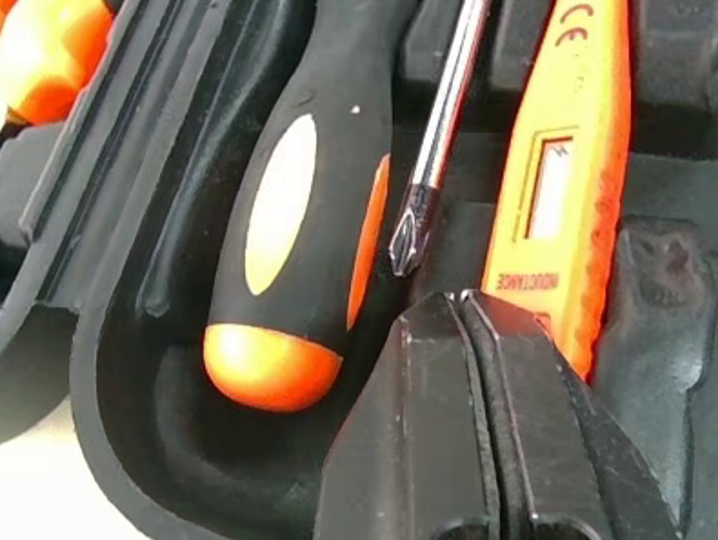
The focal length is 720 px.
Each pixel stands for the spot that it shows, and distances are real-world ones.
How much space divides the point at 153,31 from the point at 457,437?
9.5 centimetres

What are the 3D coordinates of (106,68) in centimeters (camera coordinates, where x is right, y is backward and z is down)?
(-4.2, -12.4, -3.4)

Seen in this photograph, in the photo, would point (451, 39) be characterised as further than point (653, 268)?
Yes

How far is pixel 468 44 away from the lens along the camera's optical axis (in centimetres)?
12.2

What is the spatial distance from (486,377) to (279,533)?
4.1cm

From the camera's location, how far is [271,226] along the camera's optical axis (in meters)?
0.109

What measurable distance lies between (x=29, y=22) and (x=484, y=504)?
0.123 metres

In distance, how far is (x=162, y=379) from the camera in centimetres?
11.2

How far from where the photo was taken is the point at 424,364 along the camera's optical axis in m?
0.074

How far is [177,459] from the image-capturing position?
0.108 meters

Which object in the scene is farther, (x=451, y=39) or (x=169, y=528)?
(x=451, y=39)

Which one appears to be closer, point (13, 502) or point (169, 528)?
point (169, 528)

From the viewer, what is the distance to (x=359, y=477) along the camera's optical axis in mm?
62

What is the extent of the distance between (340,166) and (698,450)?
0.069m

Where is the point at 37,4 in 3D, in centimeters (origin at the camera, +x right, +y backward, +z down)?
(-5.9, -13.6, -4.9)

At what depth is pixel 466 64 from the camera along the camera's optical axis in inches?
4.76

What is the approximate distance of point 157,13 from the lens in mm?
128

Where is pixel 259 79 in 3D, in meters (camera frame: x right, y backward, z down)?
(-0.017, -0.126, -0.033)

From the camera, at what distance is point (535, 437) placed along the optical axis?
6.3 cm
